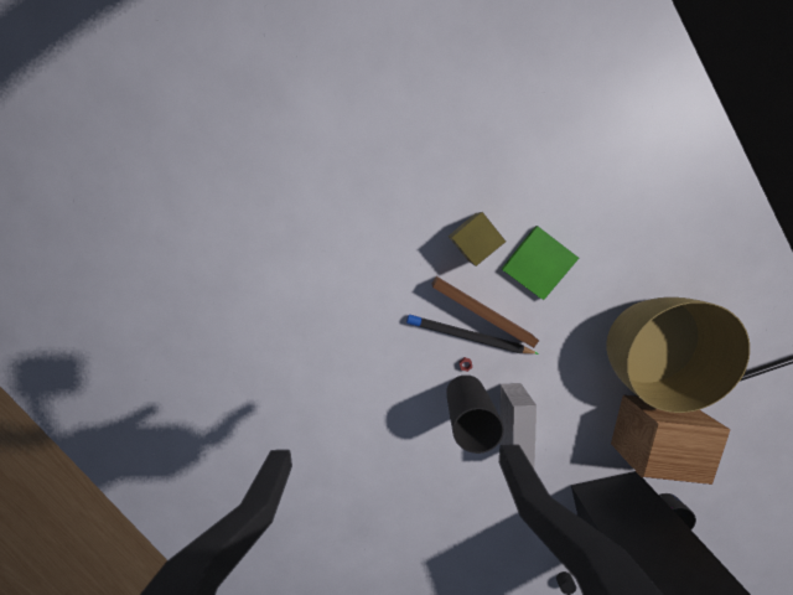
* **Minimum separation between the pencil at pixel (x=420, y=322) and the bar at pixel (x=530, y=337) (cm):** 0.4 centimetres
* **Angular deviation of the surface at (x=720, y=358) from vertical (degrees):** 7°
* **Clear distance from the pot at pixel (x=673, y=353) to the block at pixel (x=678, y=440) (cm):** 0.9 centimetres
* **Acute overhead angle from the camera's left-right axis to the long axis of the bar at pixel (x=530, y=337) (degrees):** 31°
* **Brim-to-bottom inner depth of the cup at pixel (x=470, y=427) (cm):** 6.9 centimetres
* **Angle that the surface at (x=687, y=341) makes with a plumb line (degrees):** 90°
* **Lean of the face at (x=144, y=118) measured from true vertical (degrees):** 90°
